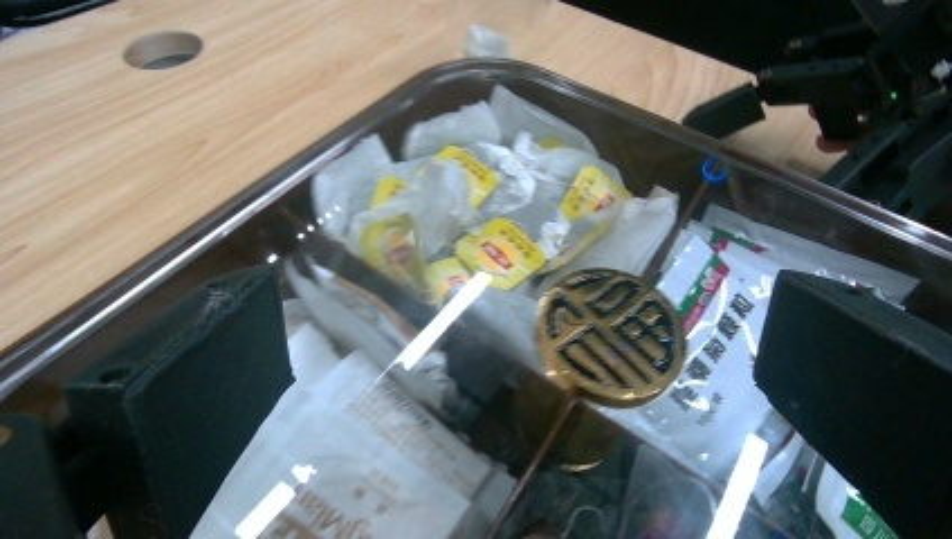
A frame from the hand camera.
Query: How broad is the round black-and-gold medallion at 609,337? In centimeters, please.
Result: I'd say 3.2 centimeters.
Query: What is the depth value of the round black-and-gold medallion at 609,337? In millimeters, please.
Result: The depth is 105 millimeters.
